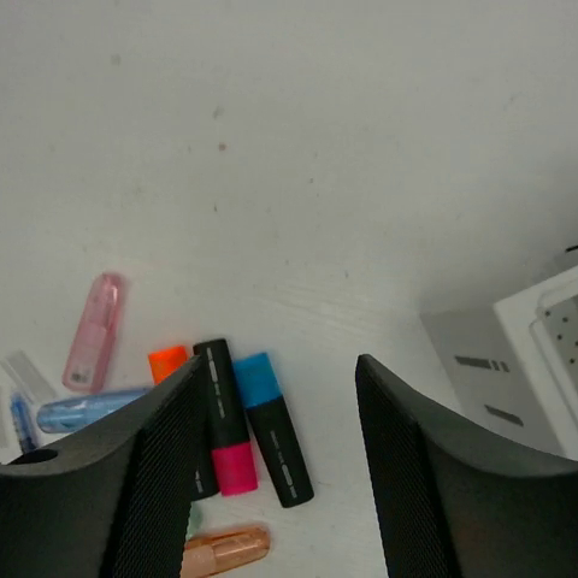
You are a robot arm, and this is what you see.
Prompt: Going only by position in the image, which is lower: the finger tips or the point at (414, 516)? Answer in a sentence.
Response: In the image, the point at (414, 516) appears lower than the finger tips.

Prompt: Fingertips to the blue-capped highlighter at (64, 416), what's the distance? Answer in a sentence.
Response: The fingertips are 24.0 cm from the blue-capped highlighter at (64, 416).

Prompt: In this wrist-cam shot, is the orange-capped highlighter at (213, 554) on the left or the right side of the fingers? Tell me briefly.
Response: Left for the orange-capped highlighter at (213, 554).

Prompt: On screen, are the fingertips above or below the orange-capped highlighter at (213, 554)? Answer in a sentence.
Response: The fingertips appear above the orange-capped highlighter at (213, 554) in the photo.

